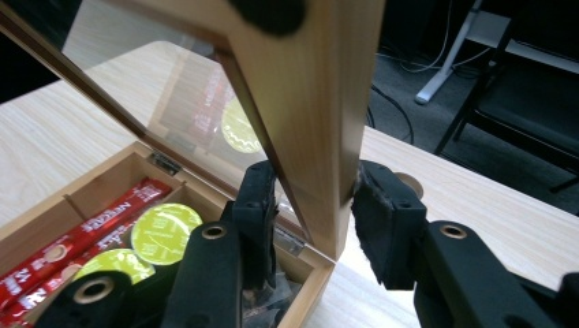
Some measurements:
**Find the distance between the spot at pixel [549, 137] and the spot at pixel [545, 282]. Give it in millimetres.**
Approximately 727 mm.

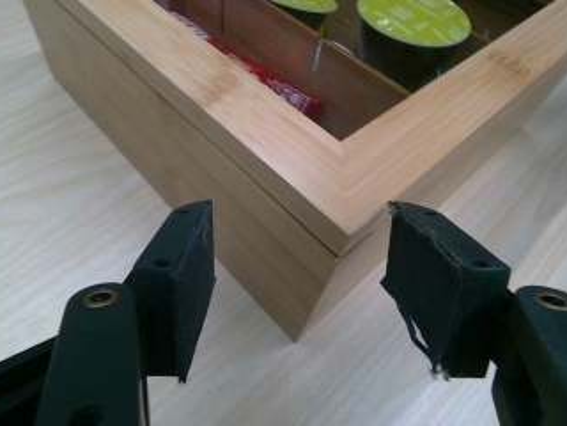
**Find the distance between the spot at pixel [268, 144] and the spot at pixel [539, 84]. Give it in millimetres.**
Approximately 134 mm.

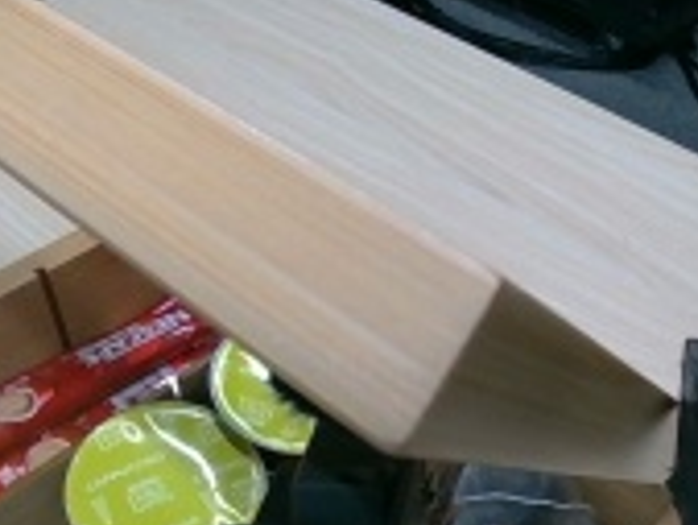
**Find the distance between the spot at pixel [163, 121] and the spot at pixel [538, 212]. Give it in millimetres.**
Approximately 408 mm.

